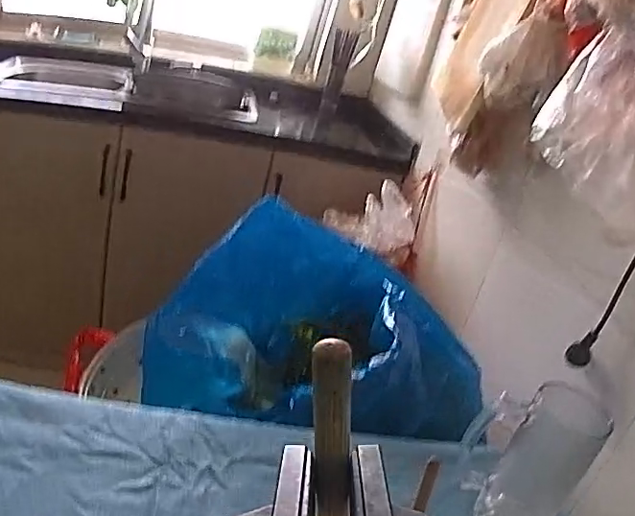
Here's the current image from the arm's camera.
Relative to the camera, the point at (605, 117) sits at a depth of 62.6 cm.
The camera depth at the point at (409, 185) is 142.1 cm.
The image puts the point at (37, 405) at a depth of 50.0 cm.
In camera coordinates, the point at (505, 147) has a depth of 101.8 cm.
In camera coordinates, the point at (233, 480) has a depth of 49.4 cm.
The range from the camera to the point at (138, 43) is 155.6 cm.
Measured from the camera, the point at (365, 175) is 144.6 cm away.
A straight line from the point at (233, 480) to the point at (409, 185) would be 104.3 cm long.
